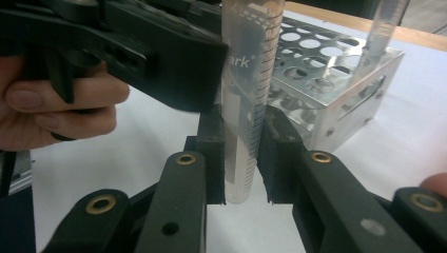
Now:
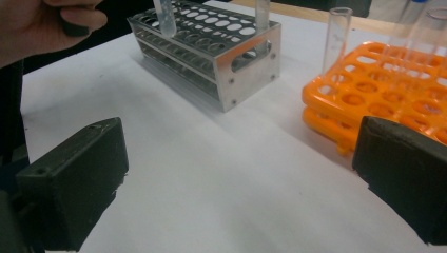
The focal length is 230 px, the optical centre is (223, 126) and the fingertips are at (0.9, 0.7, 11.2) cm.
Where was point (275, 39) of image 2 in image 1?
[390, 74]
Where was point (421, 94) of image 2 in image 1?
out of view
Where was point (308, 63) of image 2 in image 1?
[408, 101]
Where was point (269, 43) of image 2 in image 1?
[381, 79]
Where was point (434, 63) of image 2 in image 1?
out of view
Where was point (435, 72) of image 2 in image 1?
out of view
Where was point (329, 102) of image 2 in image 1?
out of view
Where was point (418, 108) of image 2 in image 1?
out of view
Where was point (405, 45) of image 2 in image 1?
out of view
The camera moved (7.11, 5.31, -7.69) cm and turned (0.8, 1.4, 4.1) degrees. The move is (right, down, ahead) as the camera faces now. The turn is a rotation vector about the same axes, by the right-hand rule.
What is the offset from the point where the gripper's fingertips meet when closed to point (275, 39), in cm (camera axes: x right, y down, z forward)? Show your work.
In image 1: (390, 74)
Lens distortion: small
Corrected for the turn = (390, 74) rotated by (-0.8, -1.4, -4.1) degrees = (377, 67)
Disparity in x = 377 − 275 = 102 px
Pixels from centre = 377 − 223 = 154 px
Depth = (focal length × move right − pixels from centre × move ahead) / disparity = (230 × 7.11 − 154 × (-7.69)) / 102 = (1635.3 − (-1184.26)) / 102 = 2819.56 / 102 = 27.6 cm
Right of the camera = (x − centre x) × depth / focal length = (275 − 223) × 27.6 / 230 = 6.2 cm
Down from the camera = (y − centre y) × depth / focal length = (39 − 126) × 27.6 / 230 = -10.4 cm
From the fingertips = (right, down, depth) − fingertips = (6.2, -10.4, 27.6) − (0.9, 0.7, 11.2) = (5.3, -11.1, 16.4) cm
If I closed now, would that point be between the fingertips? no
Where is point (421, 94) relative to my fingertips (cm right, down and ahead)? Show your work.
In image 1: out of view, so can't triangulate
Depth ≈ 18.4 cm
Right of the camera ≈ 16.0 cm
Down from the camera ≈ -2.6 cm
From the fingertips = (right, down, depth) − fingertips = (16.0, -2.6, 18.4) − (0.9, 0.7, 11.2) = (15.1, -3.3, 7.2) cm
If I closed now, would that point be between the fingertips? no
